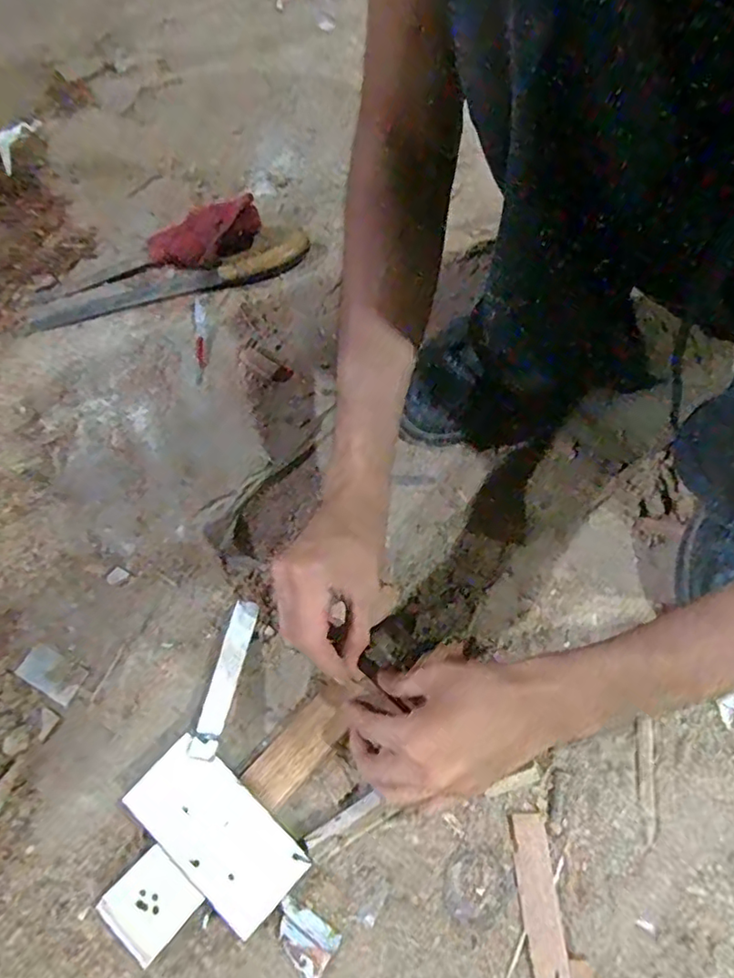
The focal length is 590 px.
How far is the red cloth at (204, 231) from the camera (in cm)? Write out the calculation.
Endpoints: (151, 261), (258, 211)
Physical span ≈ 13.6 cm
Span in the image = √((258 - 151)² + (261 - 211)²) = 118 px
Depth = focal length × physical span / span in the image = 590 × 13.6 / 118 = 68.0 cm
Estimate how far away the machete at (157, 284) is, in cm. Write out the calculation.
Endpoints: (27, 323), (311, 243)
Physical span ≈ 33.6 cm
Span in the image = √((311 - 27)² + (323 - 243)²) = 295 px
Depth = focal length × physical span / span in the image = 590 × 33.6 / 295 = 67.2 cm
